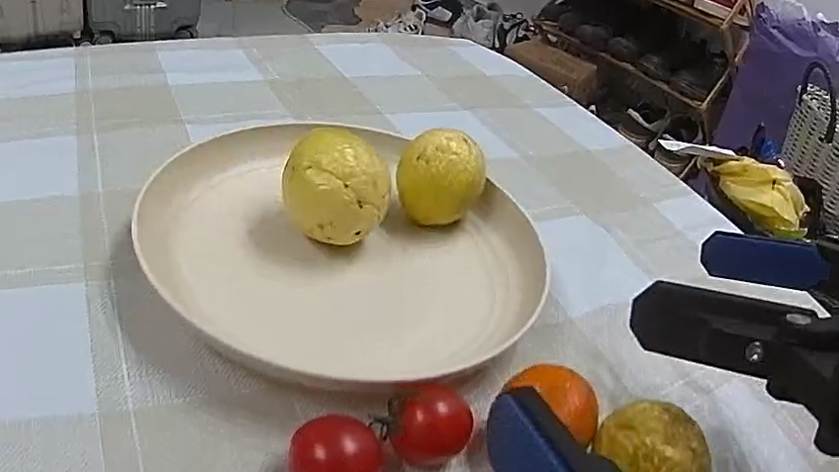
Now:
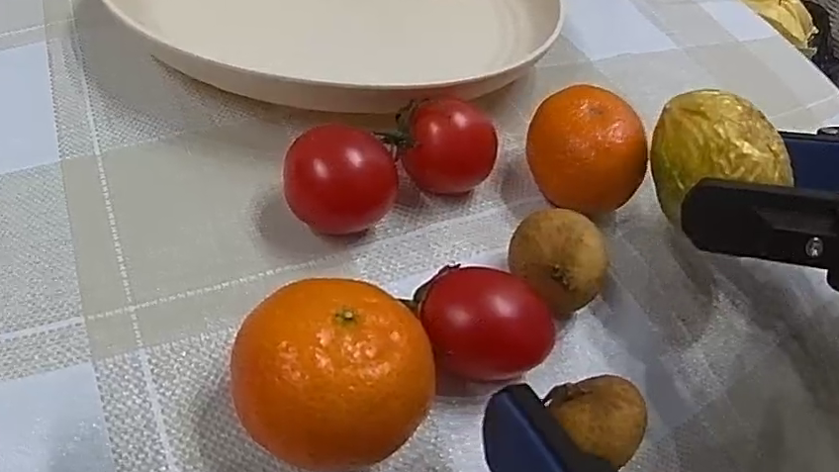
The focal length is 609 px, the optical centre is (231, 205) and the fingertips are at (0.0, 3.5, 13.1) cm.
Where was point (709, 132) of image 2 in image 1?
[638, 442]
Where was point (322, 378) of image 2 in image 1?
out of view
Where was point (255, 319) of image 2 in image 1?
out of view
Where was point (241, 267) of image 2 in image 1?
out of view
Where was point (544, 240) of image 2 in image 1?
out of view
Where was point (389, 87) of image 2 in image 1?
[384, 380]
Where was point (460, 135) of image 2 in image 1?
[441, 421]
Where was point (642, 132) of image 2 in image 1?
[595, 418]
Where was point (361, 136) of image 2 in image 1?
[356, 425]
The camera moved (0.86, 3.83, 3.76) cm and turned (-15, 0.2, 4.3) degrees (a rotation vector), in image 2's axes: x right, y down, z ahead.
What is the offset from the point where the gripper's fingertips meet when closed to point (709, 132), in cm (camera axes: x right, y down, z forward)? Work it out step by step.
Match in image 1: (638, 442)
Lens distortion: too large to triangulate
Estimated depth ≈ 12.6 cm
Right of the camera ≈ 13.0 cm
Down from the camera ≈ -2.0 cm
Offset = (right, down, depth) - fingertips = (13.0, -2.0, 12.6) - (0.0, 3.5, 13.1) = (13.0, -5.5, -0.5) cm
Between the fingers? no
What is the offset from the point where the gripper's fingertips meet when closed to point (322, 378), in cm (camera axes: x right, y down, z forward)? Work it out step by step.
Match in image 1: out of view, so can't triangulate
Estimated depth ≈ 10.9 cm
Right of the camera = (x - centre x) * depth / focal length = (322 - 231) * 10.9 / 609 = 1.6 cm
Down from the camera = (y - centre y) * depth / focal length = (378 - 205) * 10.9 / 609 = 3.1 cm
Offset = (right, down, depth) - fingertips = (1.6, 3.1, 10.9) - (0.0, 3.5, 13.1) = (1.6, -0.4, -2.2) cm
Between the fingers? yes
